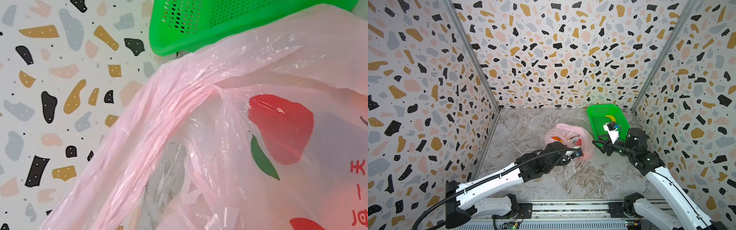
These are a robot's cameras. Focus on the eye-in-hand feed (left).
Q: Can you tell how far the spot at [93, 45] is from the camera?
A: 63.8 cm
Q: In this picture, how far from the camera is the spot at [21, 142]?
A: 57.6 cm
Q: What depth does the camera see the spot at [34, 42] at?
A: 58.5 cm
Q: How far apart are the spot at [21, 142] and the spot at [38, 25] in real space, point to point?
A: 18.4 cm
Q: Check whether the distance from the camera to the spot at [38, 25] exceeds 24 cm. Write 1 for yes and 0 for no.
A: 1
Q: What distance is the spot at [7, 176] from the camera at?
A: 56.5 cm
